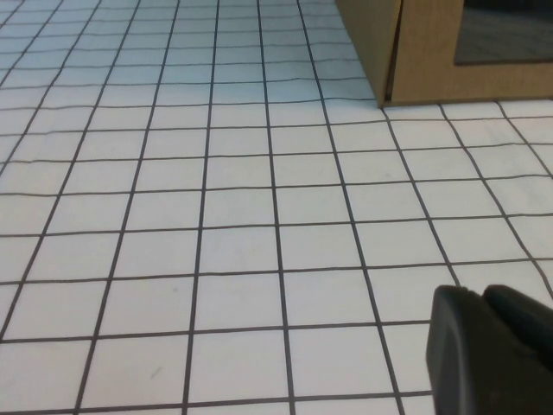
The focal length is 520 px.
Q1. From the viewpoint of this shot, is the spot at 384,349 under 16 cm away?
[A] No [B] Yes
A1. A

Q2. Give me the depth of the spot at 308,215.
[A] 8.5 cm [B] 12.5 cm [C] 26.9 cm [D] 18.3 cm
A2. C

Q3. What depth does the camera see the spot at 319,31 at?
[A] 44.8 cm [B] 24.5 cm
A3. A

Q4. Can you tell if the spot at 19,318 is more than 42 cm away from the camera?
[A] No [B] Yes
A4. A

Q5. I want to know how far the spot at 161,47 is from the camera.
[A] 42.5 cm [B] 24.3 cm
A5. A

